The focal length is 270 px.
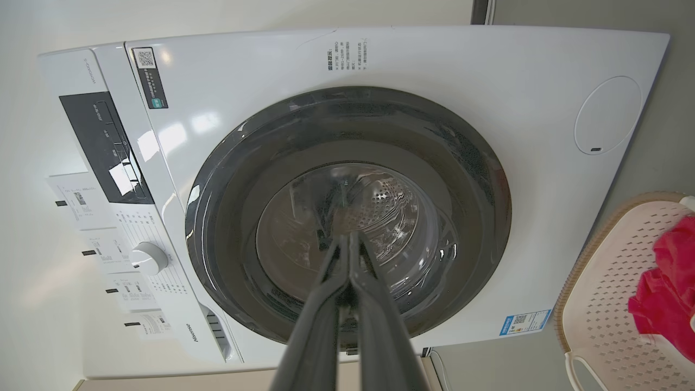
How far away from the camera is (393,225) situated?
487 millimetres

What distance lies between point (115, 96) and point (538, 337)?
0.973 meters

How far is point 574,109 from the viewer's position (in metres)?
0.370

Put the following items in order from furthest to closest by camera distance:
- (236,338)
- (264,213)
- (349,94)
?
(236,338), (264,213), (349,94)

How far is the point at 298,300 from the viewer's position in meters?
0.497

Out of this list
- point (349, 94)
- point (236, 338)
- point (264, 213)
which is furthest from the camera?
point (236, 338)

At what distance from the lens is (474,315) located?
58.9 centimetres

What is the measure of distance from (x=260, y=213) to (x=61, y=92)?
302mm

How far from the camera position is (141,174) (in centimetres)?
38.4

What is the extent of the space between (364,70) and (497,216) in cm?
29.3

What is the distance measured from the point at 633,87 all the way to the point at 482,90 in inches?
9.10

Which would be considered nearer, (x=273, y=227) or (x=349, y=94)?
(x=349, y=94)

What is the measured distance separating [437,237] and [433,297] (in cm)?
13.1

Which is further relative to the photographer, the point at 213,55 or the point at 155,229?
the point at 155,229

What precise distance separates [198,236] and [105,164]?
0.172 m

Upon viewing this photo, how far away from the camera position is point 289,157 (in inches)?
13.69

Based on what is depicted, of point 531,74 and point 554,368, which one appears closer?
point 531,74

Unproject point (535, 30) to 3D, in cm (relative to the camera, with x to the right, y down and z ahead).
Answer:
(23.1, -20.2, 31.7)

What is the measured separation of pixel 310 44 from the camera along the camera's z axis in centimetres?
31.0

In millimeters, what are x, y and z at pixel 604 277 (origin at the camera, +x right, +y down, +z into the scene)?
(392, 126, 392)

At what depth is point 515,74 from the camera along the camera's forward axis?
1.119ft

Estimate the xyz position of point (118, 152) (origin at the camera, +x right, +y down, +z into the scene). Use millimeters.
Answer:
(-324, -60, 370)

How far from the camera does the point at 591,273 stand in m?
0.393
